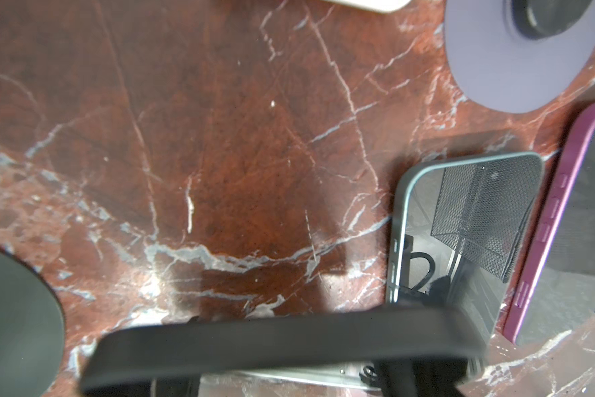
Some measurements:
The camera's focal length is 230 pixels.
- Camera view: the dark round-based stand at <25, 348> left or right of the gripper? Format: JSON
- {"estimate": "left"}
